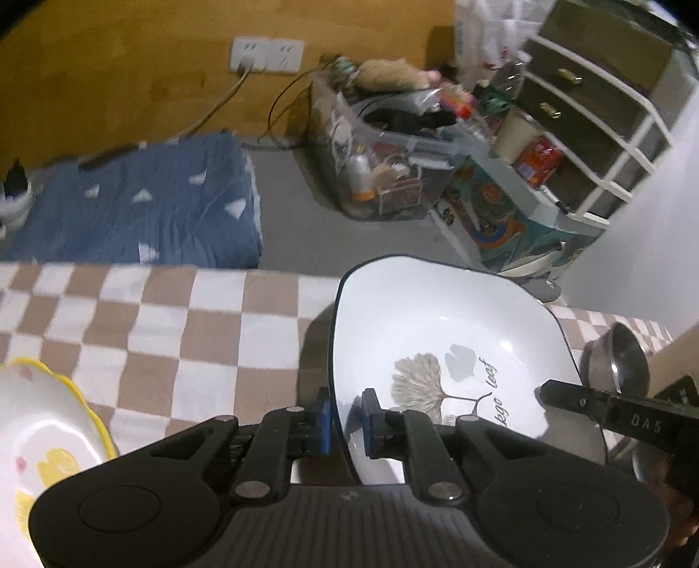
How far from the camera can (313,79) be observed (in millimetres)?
573

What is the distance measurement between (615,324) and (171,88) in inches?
36.37

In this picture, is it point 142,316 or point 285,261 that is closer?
point 142,316

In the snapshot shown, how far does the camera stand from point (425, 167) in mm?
549

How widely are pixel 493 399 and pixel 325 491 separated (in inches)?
7.11

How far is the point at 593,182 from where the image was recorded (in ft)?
1.35

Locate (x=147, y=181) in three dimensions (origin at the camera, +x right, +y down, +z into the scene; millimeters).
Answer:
(-384, -262, 498)

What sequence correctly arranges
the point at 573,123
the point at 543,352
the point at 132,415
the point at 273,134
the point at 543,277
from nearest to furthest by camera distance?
the point at 132,415
the point at 543,352
the point at 573,123
the point at 543,277
the point at 273,134

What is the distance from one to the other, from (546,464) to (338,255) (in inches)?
19.91

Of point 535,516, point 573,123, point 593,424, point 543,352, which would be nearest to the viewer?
point 535,516

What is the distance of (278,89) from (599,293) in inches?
36.09

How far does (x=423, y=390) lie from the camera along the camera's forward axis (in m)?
0.20

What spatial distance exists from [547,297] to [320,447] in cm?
73.6

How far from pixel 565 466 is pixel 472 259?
1.989ft

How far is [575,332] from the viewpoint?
29.3 cm

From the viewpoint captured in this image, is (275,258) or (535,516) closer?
(535,516)

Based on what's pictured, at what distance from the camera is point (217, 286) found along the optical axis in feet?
0.72

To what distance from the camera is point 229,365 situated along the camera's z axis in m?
0.19

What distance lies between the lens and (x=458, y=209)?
0.64m

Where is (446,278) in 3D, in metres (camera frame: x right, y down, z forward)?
(0.071, -0.029, 0.225)

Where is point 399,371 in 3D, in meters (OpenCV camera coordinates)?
(0.032, 0.032, 0.198)

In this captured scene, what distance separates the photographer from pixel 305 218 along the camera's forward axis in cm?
57.6

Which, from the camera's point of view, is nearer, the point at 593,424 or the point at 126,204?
the point at 593,424
